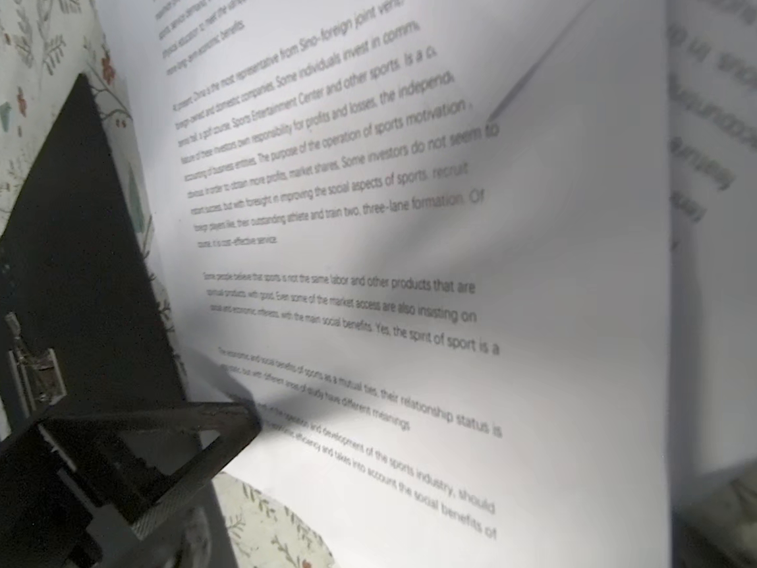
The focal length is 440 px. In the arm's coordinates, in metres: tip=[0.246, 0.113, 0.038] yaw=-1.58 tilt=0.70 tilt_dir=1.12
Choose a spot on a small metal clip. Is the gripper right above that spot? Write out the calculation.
Small metal clip: pixel (36, 366)
Where the gripper would land: (490, 464)
Offset right in the picture ≈ -0.414 m
Offset up in the picture ≈ -0.067 m (measured in the arm's xy plane; from this camera angle, the point appears above the landing spot)
Picture right, in the arm's axes = (cos(yaw), sin(yaw)) = (cos(-1.58), sin(-1.58)) = (-0.009, -1.000)
Picture up, in the arm's axes = (-sin(yaw), cos(yaw)) = (1.000, -0.009)
Move = offset right · picture right + offset up · picture up = -0.414 · (-0.009, -1.000) + (-0.067) · (1.000, -0.009) = (-0.063, 0.415) m
Goal = tip + move = (0.246, 0.113) + (-0.063, 0.415) = (0.183, 0.528) m
Distance to move = √((-0.063)² + 0.415²) = 0.420 m
Lined up (within 0.02 m)? 0.420 ≥ 0.02, so no
